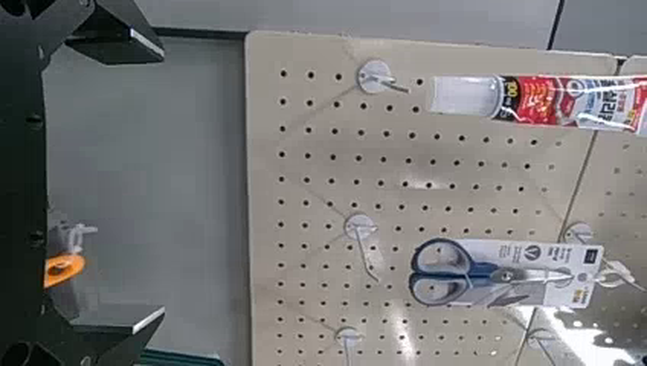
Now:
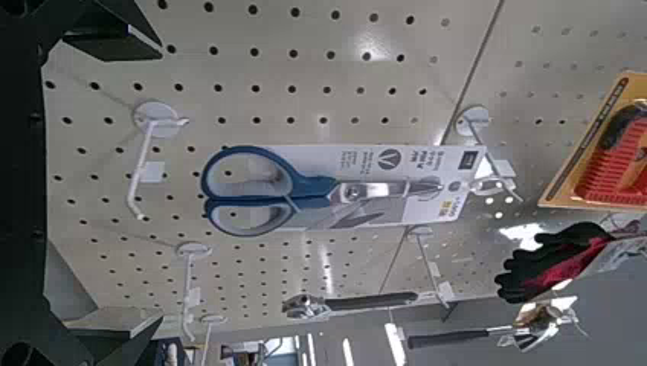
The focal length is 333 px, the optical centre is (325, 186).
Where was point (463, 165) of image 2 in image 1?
[587, 260]
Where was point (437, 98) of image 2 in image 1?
[549, 216]
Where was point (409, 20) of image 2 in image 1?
[527, 166]
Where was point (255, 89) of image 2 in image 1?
[424, 208]
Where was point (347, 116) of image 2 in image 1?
[482, 228]
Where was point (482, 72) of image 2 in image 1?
[581, 198]
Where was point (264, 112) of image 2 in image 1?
[428, 223]
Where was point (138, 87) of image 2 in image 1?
[354, 205]
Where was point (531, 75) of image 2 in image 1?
[620, 201]
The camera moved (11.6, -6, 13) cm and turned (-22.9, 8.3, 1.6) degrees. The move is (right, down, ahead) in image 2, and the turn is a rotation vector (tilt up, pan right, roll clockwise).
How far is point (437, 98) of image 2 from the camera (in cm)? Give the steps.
Match in image 1: (549, 216)
Lens distortion: small
Without the rotation = (549, 216) rotated by (22.9, -8.3, -1.6) degrees = (492, 77)
Disparity in x = 492 - 437 = 55 px
Pixels from centre = 492 - 325 = 167 px
Depth = (focal length * move right - pixels from centre * move ahead) / disparity = (333 * 11.6 - 167 * 13) / 55 = (3862.8 - 2171) / 55 = 1691.8 / 55 = 30.8 cm
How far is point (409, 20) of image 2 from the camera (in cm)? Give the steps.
Match in image 1: (527, 166)
Lens distortion: small
Without the rotation = (527, 166) rotated by (22.9, -8.3, -1.6) degrees = (481, 23)
Disparity in x = 481 - 409 = 72 px
Pixels from centre = 481 - 325 = 156 px
Depth = (focal length * move right - pixels from centre * move ahead) / disparity = (333 * 11.6 - 156 * 13) / 72 = (3862.8 - 2028) / 72 = 1834.8 / 72 = 25.5 cm
